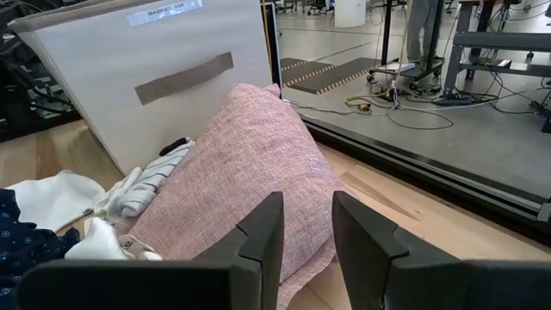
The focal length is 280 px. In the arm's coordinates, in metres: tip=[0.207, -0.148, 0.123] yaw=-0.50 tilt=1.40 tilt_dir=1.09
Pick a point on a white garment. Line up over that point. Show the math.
White garment: at (54, 198)
Where the gripper would land: below the picture
Offset right in the picture ≈ -0.307 m
Offset up in the picture ≈ 0.189 m
Picture right, in the arm's axes = (cos(yaw), sin(yaw)) = (cos(-0.50), sin(-0.50)) = (0.878, -0.479)
Picture up, in the arm's axes = (-sin(yaw), cos(yaw)) = (0.479, 0.878)
Move = offset right × picture right + offset up × picture up = -0.307 × (0.878, -0.479) + 0.189 × (0.479, 0.878) = (-0.179, 0.313) m
Goal = tip + move = (0.207, -0.148) + (-0.179, 0.313) = (0.028, 0.165) m
Distance to move = √((-0.179)² + 0.313²) = 0.361 m
Lined up before moving (within 0.02 m)? 0.361 ≥ 0.02, so no
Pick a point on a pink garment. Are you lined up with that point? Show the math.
Pink garment: at (255, 158)
Where the gripper would land: below the picture
Offset right in the picture ≈ -0.034 m
Offset up in the picture ≈ 0.112 m
Picture right, in the arm's axes = (cos(yaw), sin(yaw)) = (cos(-0.50), sin(-0.50)) = (0.878, -0.479)
Picture up, in the arm's axes = (-sin(yaw), cos(yaw)) = (0.479, 0.878)
Move = offset right × picture right + offset up × picture up = -0.034 × (0.878, -0.479) + 0.112 × (0.479, 0.878) = (0.024, 0.115) m
Goal = tip + move = (0.207, -0.148) + (0.024, 0.115) = (0.231, -0.033) m
Distance to move = √(0.024² + 0.115²) = 0.117 m
Lined up (within 0.02 m)? 0.117 ≥ 0.02, so no
